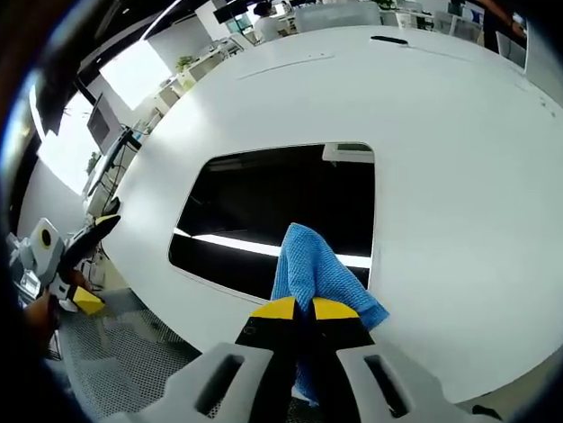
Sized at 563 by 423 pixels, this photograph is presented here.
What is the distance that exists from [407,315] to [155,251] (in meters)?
0.306

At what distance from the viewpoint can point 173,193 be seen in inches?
10.83

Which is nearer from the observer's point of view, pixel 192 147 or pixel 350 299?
pixel 350 299

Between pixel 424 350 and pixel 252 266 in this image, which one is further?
pixel 252 266

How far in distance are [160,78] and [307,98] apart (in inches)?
197.08

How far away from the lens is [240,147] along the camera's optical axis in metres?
0.252

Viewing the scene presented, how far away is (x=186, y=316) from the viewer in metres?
0.162

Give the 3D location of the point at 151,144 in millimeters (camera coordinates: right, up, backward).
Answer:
(-457, 233, -517)

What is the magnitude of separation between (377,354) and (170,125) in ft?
2.332

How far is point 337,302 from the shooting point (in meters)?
0.093

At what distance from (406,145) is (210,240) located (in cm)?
22.6

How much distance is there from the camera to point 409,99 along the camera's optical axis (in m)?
0.183

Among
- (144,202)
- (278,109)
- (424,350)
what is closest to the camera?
(424,350)

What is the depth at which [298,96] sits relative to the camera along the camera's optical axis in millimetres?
270

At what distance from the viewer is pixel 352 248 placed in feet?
0.427

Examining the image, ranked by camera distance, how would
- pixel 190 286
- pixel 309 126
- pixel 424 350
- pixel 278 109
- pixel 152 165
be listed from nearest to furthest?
pixel 424 350 → pixel 190 286 → pixel 309 126 → pixel 278 109 → pixel 152 165

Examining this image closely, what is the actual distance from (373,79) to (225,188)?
0.954 feet

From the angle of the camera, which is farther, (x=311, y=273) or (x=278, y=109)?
(x=278, y=109)

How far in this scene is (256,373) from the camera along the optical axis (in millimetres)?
45

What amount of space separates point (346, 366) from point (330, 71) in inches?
16.38

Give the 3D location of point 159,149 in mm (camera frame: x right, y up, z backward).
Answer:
(-342, 171, -428)

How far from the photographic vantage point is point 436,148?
0.139 meters

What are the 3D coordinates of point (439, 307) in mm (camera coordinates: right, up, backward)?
(111, -69, -86)
